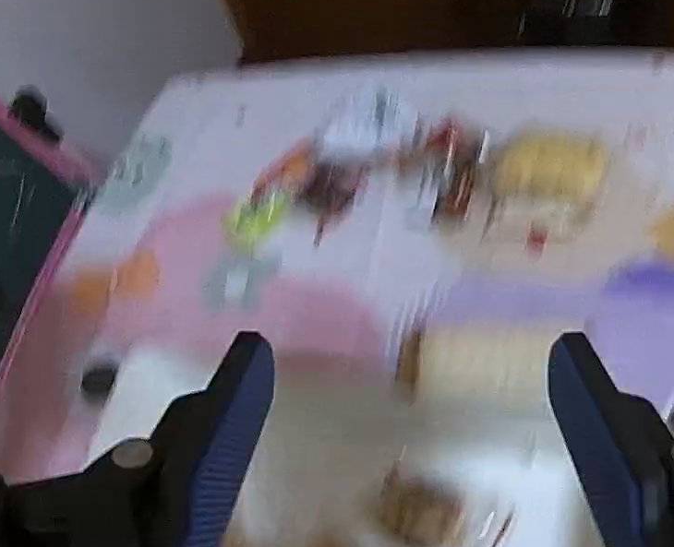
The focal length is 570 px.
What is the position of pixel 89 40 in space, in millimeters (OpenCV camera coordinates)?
(-608, -528, 1170)

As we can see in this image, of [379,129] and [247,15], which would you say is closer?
[379,129]

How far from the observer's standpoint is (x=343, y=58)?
1.777m

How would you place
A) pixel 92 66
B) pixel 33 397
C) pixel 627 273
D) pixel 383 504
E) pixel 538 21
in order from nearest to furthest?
pixel 383 504
pixel 627 273
pixel 33 397
pixel 538 21
pixel 92 66

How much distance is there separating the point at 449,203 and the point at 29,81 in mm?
1017

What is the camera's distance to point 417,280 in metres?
0.424

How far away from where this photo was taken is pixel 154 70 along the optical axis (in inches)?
55.66

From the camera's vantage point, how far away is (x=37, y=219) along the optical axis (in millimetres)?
758

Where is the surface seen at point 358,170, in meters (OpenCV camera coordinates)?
(0.019, -0.091, 0.495)

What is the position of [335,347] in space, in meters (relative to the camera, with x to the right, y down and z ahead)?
(-0.002, 0.054, 0.414)

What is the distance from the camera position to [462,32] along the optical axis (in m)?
1.597

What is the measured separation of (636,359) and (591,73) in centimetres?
30.7

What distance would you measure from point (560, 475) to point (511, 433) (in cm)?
5.3

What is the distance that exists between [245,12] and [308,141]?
144.8 centimetres

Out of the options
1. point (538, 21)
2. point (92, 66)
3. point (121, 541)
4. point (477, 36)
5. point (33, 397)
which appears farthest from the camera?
point (477, 36)

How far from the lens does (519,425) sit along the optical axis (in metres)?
0.287

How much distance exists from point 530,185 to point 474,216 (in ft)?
0.181

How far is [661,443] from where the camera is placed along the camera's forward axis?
0.078 metres

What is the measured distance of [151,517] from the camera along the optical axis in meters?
0.078

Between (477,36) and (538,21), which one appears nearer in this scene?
(538,21)

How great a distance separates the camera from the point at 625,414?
0.085 meters

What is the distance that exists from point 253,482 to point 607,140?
398mm
